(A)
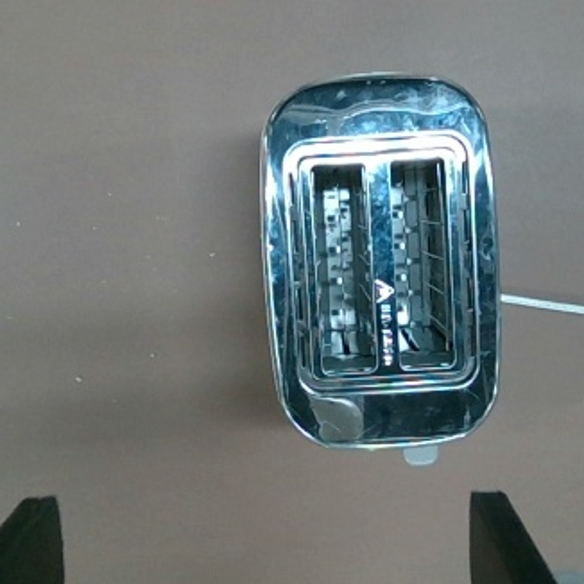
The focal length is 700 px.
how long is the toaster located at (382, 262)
It measures roughly 9.8 in.
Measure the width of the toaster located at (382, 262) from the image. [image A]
6.1 in or so.
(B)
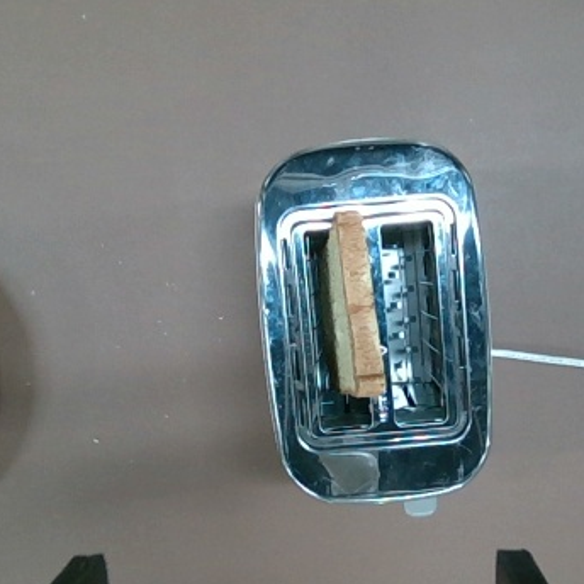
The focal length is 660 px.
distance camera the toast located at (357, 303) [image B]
Roughly 14.3 in.
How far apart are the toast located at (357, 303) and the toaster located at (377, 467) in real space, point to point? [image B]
My estimate is 5.8 in.
